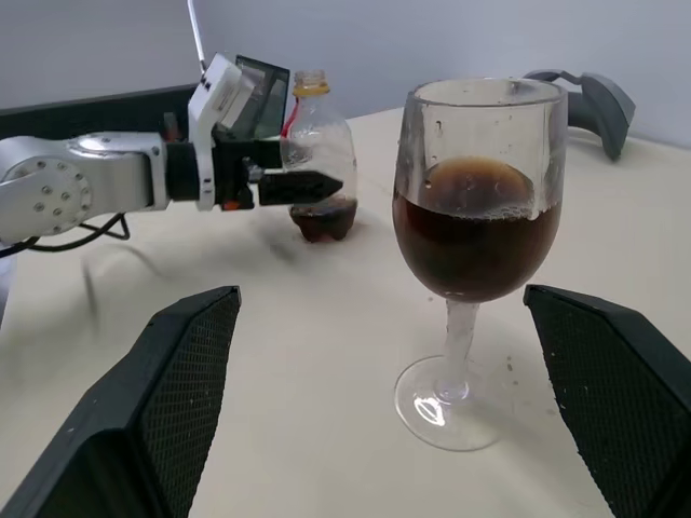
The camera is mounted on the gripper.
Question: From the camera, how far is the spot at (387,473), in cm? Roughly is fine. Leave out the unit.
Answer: 21

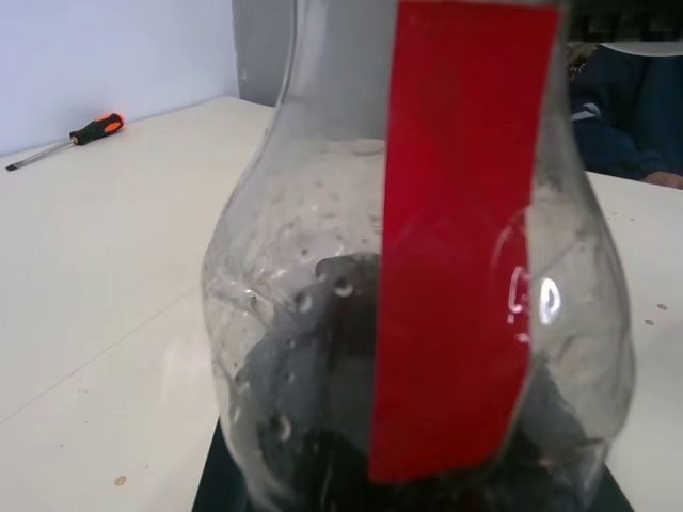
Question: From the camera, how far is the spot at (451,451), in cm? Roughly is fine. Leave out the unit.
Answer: 7

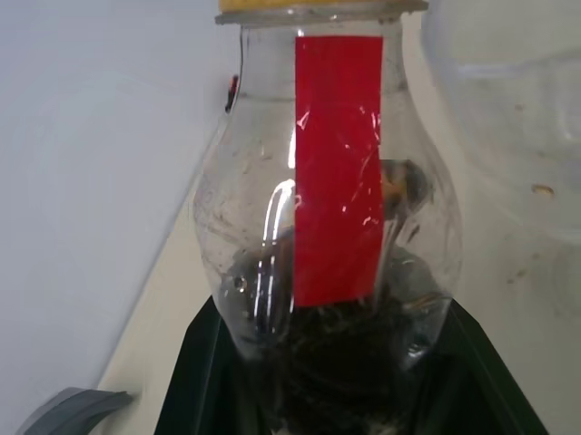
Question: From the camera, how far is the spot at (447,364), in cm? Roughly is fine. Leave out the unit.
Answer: 7

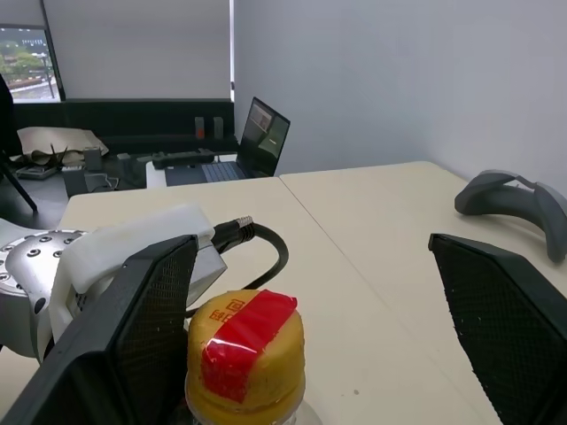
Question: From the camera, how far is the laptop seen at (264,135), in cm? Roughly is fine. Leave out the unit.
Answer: 92

